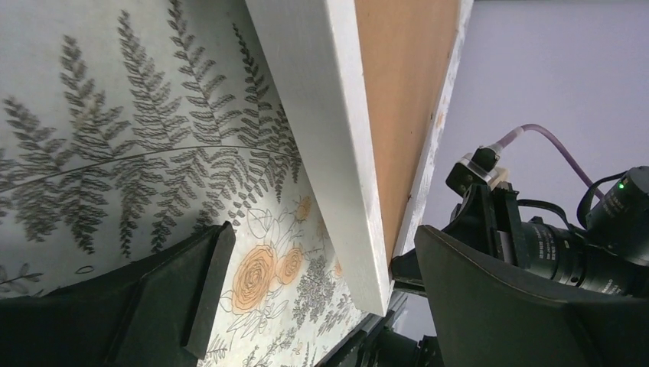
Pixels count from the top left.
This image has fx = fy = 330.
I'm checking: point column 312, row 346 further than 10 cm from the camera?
Yes.
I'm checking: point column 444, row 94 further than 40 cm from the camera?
Yes.
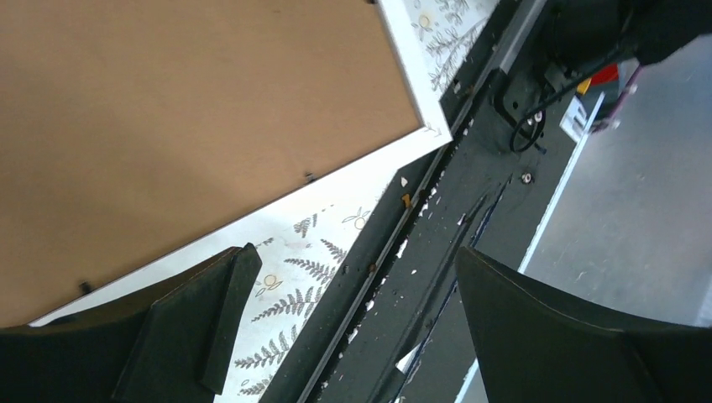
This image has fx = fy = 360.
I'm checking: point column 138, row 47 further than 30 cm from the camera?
No.
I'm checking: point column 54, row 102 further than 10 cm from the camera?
Yes.
